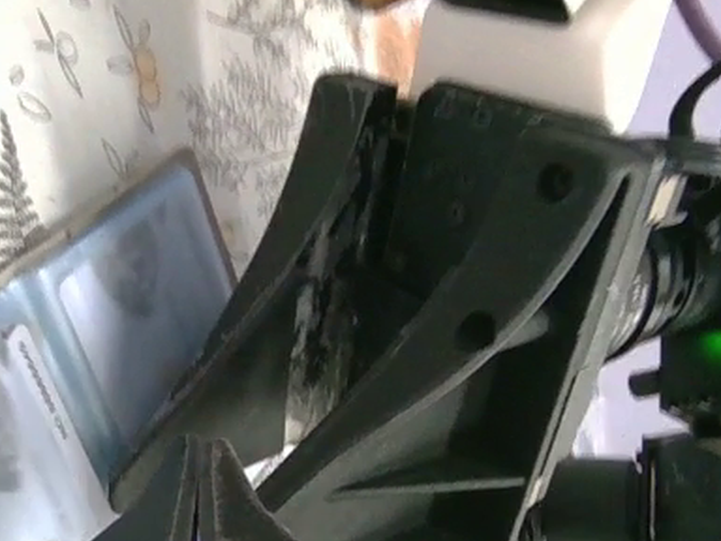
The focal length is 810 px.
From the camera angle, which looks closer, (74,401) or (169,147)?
(74,401)

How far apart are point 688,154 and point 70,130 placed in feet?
0.466

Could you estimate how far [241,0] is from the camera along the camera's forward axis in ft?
0.898

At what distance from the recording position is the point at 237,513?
9.9cm

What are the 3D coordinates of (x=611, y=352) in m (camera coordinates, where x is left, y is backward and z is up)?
(-0.063, -0.222, -0.022)

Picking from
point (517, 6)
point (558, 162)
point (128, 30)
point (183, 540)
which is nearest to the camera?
point (183, 540)

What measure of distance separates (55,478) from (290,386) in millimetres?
67

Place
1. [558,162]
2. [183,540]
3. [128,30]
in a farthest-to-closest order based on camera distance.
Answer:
[128,30] > [558,162] > [183,540]

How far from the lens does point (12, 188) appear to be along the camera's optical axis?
6.86 inches

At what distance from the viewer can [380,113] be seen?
0.203 meters

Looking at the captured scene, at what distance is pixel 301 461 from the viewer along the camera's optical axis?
167mm

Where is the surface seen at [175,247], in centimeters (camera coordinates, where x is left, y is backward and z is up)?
(5.1, -22.0, 0.7)

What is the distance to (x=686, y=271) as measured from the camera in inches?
9.43

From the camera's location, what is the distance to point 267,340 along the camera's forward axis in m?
0.200

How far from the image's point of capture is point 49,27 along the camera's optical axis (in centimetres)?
19.1

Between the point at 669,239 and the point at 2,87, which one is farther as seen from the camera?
the point at 669,239

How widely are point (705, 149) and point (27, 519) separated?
0.174 metres

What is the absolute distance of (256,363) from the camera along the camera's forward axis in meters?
0.201

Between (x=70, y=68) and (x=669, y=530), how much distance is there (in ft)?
1.396

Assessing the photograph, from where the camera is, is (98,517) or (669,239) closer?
(98,517)

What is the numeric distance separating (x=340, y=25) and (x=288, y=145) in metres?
0.076

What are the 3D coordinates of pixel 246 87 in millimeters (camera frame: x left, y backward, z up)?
(39, -272, 61)

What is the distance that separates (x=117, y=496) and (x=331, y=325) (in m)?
0.072
